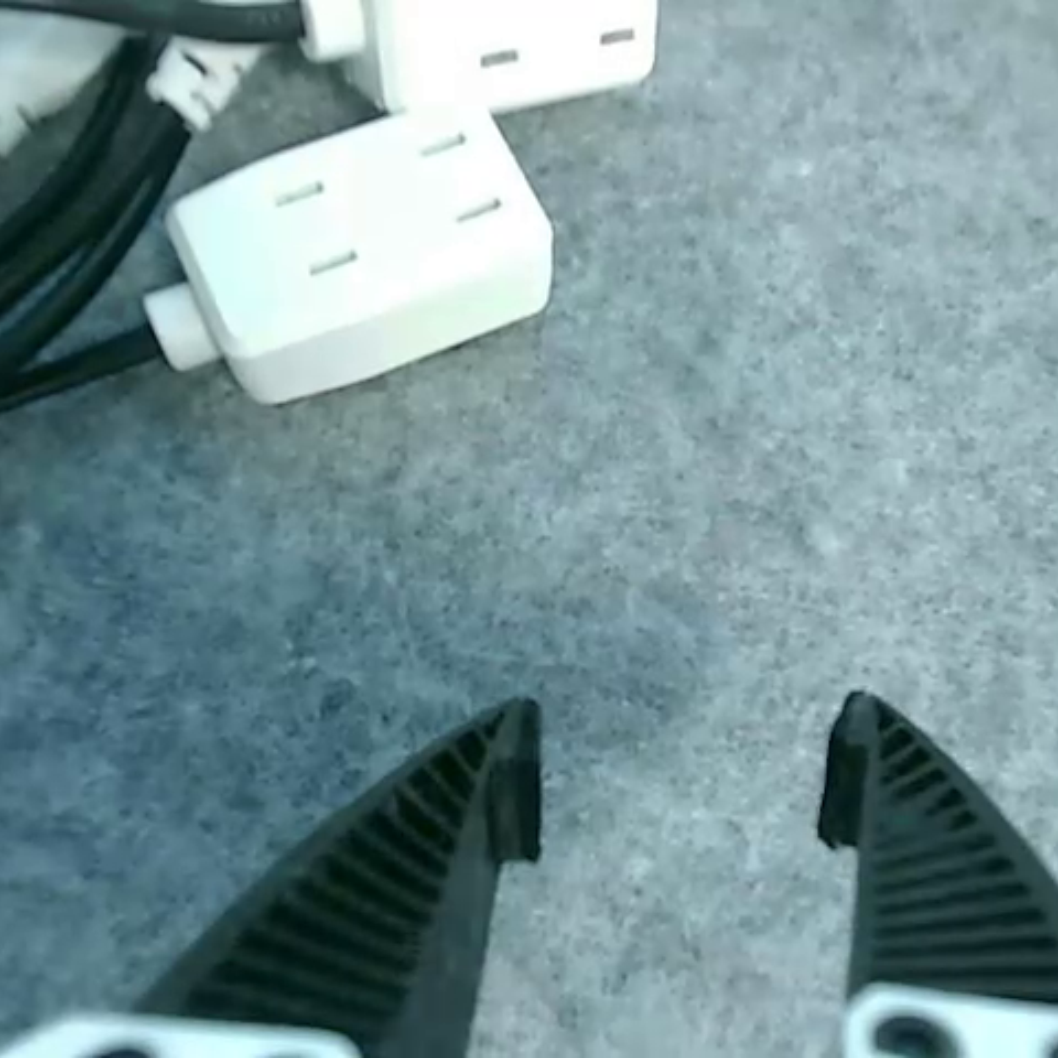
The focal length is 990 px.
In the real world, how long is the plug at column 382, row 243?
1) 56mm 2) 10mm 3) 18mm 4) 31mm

1) 56mm

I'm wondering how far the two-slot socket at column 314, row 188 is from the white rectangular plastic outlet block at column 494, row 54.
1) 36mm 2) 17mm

1) 36mm

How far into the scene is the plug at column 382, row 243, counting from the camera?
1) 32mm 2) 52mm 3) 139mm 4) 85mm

3) 139mm

